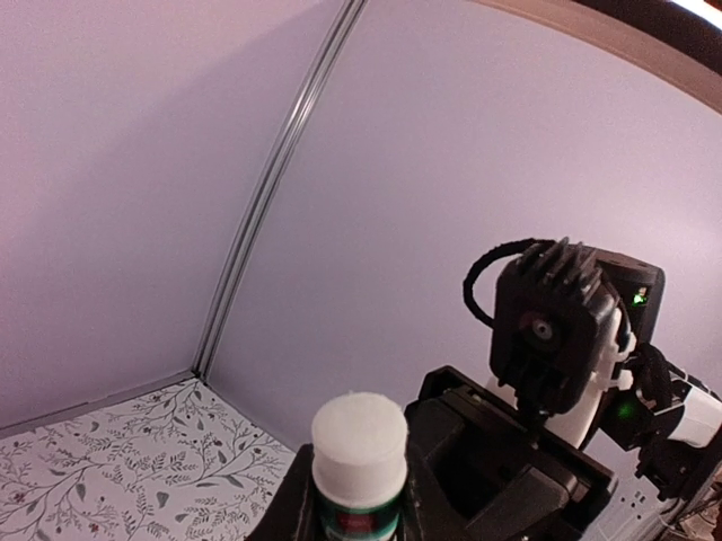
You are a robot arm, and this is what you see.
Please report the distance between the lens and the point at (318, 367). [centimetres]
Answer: I'd say 71.1 cm.
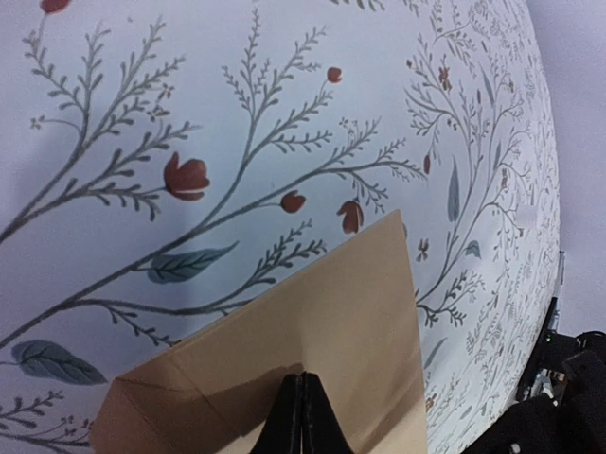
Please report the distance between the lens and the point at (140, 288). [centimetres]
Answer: I'd say 6.7 cm.
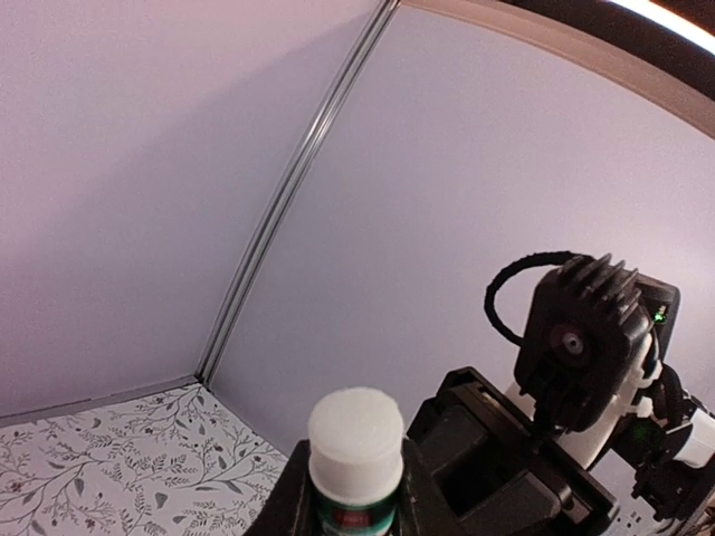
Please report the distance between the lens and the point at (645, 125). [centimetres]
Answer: I'd say 52.5 cm.
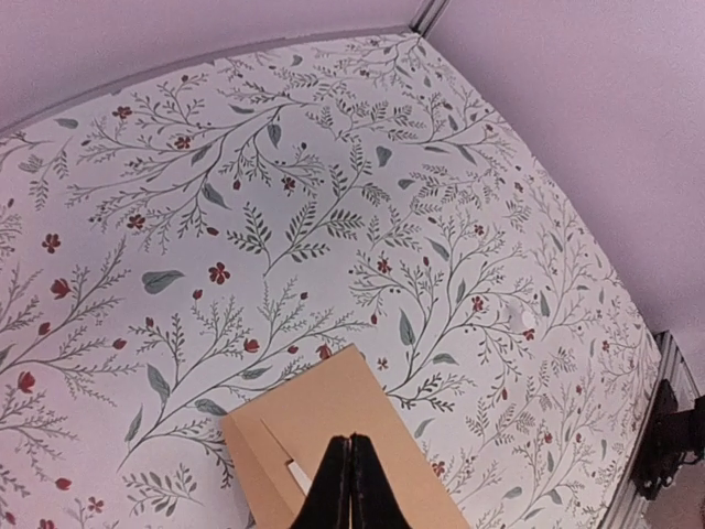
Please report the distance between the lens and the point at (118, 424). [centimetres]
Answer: I'd say 20.3 cm.
